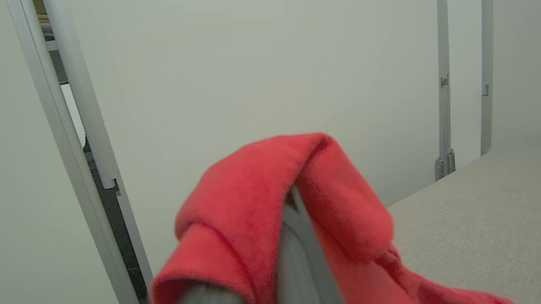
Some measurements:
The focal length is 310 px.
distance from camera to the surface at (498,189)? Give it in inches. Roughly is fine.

roughly 23 in

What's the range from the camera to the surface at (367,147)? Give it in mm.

roughly 907 mm

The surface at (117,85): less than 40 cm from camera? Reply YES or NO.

NO

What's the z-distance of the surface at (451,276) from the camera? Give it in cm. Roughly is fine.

roughly 38 cm

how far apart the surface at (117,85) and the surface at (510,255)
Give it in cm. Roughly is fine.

roughly 63 cm

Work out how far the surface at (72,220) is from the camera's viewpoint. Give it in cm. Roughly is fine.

roughly 52 cm

